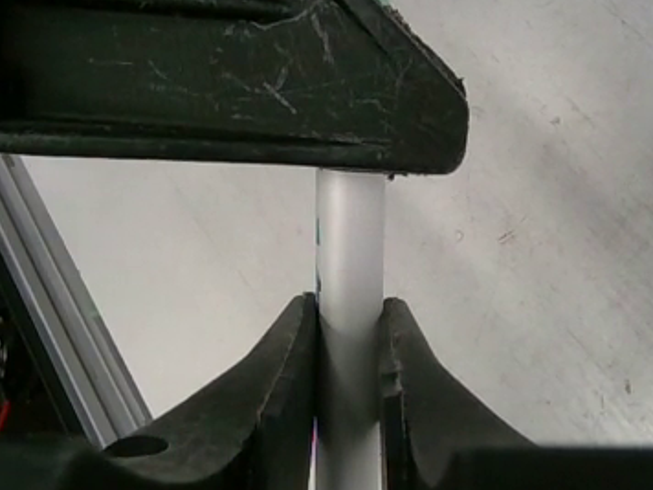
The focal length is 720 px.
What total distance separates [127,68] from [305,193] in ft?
0.69

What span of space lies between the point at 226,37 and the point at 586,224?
0.555 feet

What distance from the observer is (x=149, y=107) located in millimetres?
113

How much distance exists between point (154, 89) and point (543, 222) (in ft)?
0.57

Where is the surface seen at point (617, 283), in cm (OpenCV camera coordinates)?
(9.8, 1.3, 23.5)

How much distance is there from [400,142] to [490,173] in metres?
0.16

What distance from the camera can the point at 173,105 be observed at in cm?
11.3

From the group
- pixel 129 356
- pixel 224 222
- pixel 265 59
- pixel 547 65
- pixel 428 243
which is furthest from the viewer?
pixel 129 356

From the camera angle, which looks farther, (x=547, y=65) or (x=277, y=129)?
(x=547, y=65)

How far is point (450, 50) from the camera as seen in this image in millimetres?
278

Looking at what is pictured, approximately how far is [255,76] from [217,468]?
0.218 ft

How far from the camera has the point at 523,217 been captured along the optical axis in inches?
10.10

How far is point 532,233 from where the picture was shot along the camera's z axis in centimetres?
25.4

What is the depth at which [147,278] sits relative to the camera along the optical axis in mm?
384

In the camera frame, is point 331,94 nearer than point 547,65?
Yes

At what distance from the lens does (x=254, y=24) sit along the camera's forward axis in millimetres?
111

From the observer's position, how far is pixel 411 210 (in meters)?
0.29

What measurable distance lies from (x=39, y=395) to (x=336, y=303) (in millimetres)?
351

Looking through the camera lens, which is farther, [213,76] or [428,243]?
[428,243]

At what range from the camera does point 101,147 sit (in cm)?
10.9

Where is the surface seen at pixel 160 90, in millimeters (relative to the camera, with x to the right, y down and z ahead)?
(-25, -24, 113)

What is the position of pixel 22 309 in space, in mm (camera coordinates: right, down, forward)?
(-185, 39, 453)

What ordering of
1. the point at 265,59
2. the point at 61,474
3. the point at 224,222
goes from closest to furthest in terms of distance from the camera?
the point at 61,474
the point at 265,59
the point at 224,222
